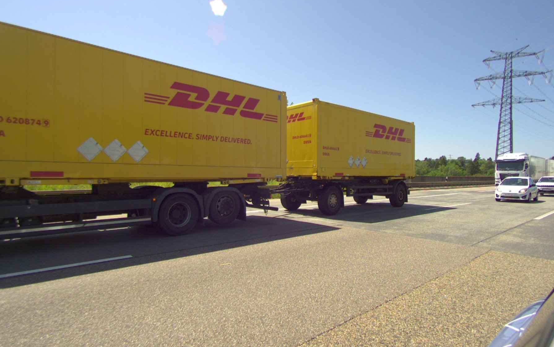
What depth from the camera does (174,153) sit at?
7221mm

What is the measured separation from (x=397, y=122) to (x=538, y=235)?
757cm

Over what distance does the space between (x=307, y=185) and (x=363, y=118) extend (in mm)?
3615

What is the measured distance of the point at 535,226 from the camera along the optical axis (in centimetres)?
920

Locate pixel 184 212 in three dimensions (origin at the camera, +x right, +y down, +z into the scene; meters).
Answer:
(-2.35, 0.94, 7.74)

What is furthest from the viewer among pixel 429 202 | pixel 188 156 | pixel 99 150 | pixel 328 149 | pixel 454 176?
pixel 454 176

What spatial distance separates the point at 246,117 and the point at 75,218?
196 inches

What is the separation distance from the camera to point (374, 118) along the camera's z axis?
13099mm

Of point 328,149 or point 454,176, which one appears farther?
point 454,176

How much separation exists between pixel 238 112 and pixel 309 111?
348 cm

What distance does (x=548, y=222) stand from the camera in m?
9.94

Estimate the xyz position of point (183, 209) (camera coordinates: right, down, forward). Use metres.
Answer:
(-2.38, 0.86, 7.70)

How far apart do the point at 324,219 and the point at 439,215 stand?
4624mm

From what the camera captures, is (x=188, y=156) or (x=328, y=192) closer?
(x=188, y=156)

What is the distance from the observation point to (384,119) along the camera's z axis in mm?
13554

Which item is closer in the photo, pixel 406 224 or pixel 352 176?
pixel 406 224

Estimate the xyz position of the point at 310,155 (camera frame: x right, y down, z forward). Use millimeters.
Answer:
(1204, -623, 11007)

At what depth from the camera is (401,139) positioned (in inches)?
575

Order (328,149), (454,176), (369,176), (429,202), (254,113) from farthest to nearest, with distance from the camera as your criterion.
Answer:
(454,176) > (429,202) > (369,176) > (328,149) > (254,113)

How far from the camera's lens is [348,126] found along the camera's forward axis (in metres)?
11.8

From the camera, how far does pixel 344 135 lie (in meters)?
11.7

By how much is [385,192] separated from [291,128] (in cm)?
536

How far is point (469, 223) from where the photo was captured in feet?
32.2
